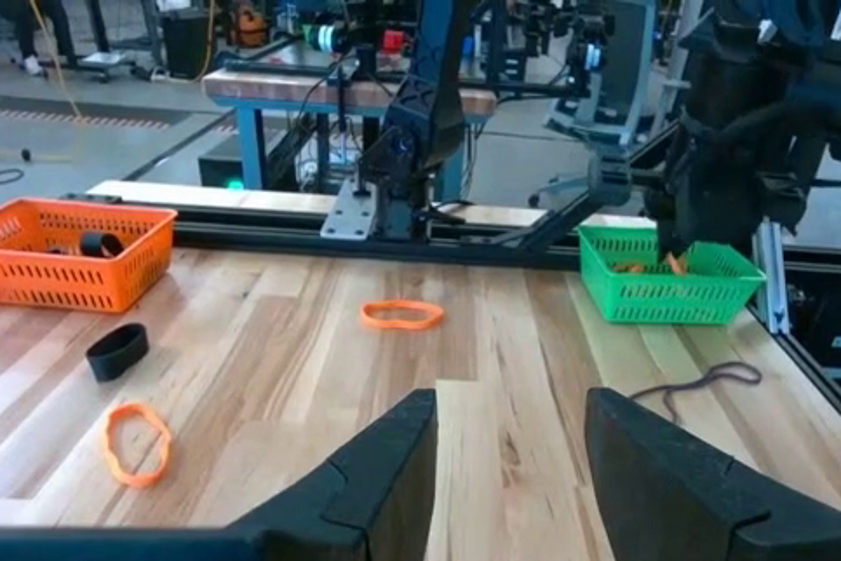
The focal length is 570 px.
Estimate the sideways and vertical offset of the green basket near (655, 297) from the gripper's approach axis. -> 15.9 centimetres right; 10.1 centimetres down
